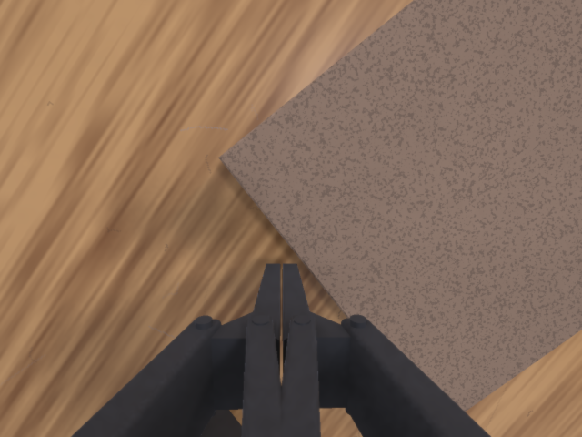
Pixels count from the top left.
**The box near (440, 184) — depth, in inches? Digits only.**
5.3

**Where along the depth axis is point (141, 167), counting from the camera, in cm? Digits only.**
15.1

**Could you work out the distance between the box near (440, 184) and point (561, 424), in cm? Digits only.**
16.6

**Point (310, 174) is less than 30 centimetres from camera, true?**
yes

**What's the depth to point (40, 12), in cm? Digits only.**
13.9

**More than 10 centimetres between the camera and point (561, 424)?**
yes

